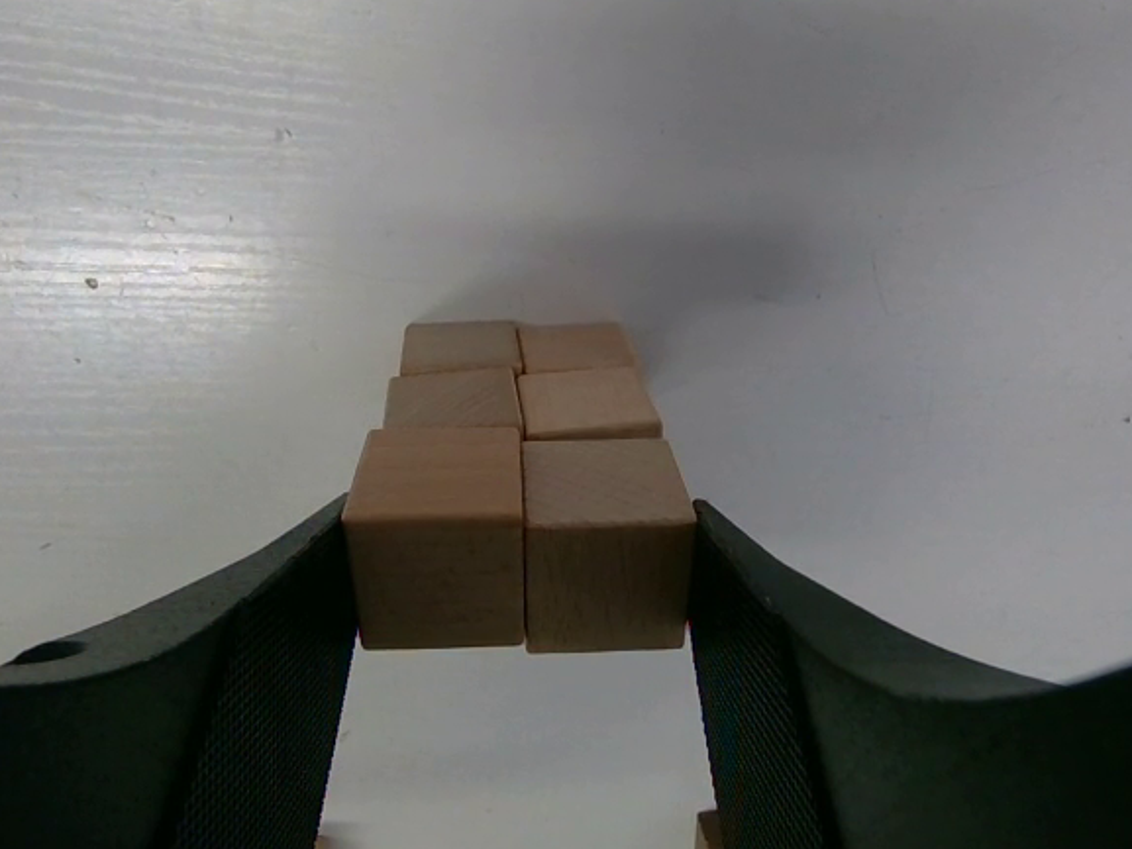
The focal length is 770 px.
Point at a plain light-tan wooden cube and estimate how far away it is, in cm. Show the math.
Pixel: (609, 512)
Edges: (609, 442), (612, 650)
Apparent size = sqrt((612 - 609)**2 + (650 - 442)**2) = 208 px
Physical size ~ 3.9 cm
Depth = focal length * physical size / apparent size = 770 * 3.9 / 208 = 14.4 cm
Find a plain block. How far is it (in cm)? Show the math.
Pixel: (573, 404)
Edges: (521, 405), (652, 403)
Apparent size = sqrt((652 - 521)**2 + (405 - 403)**2) = 131 px
Physical size ~ 2.9 cm
Depth = focal length * physical size / apparent size = 770 * 2.9 / 131 = 17.0 cm
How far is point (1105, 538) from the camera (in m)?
0.28
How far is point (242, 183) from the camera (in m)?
0.19
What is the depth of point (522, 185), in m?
0.20
